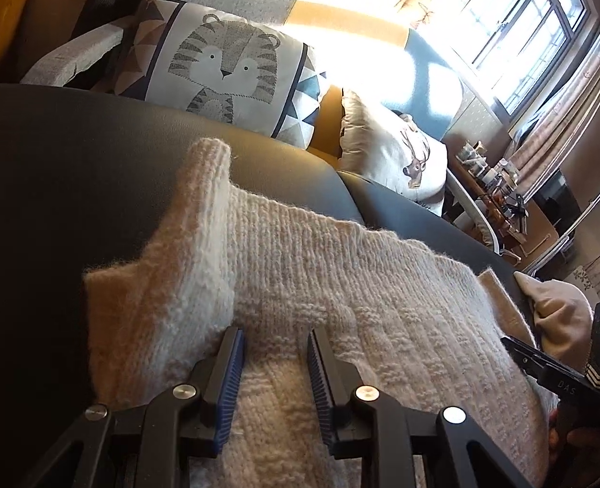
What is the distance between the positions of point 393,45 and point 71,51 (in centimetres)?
87.0

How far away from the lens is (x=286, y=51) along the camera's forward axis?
0.600m

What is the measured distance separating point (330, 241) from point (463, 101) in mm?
1553

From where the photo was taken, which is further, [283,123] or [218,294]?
[283,123]

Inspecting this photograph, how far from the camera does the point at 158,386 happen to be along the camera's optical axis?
8.5cm

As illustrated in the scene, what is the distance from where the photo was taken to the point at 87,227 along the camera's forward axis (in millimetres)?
134

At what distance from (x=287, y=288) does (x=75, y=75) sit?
1.597ft

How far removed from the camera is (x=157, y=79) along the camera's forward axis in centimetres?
50.9

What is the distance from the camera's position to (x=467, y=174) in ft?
4.252

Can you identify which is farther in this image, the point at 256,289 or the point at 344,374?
the point at 256,289

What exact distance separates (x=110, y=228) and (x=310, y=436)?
0.483ft

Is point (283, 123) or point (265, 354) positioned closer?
point (265, 354)

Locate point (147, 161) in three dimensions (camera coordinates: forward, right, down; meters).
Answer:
(0.194, -0.113, -0.064)

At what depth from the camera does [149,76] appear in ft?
1.636

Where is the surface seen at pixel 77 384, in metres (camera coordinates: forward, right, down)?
(0.085, -0.091, 0.057)

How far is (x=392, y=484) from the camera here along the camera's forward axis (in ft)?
0.139

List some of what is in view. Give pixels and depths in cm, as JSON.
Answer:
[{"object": "cream knitted sweater", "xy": [377, 307], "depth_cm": 14.9}]

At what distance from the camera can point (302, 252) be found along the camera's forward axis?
156 mm
